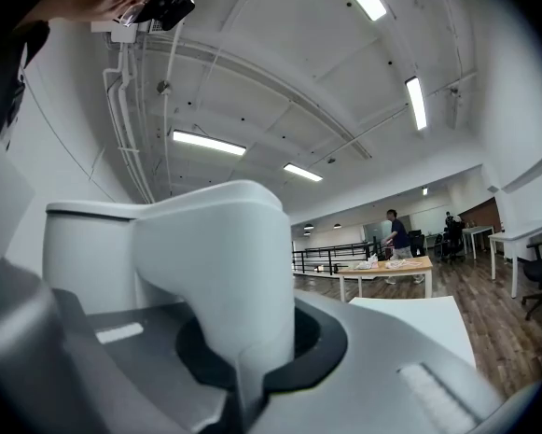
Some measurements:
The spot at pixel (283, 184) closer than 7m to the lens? yes
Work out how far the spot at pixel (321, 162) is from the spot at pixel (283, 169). ~1.15m
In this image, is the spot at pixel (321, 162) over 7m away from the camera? no
